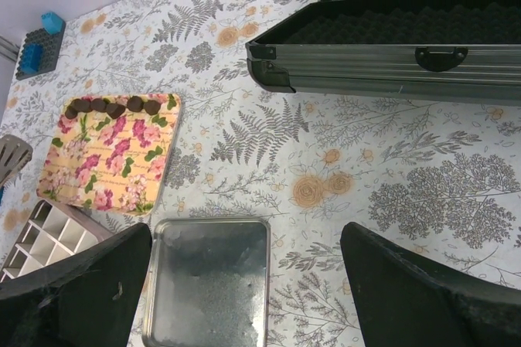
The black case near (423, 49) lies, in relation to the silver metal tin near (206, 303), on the right side of it in the image.
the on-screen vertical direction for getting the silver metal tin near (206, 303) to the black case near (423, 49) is up
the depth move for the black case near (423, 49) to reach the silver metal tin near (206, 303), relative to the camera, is farther
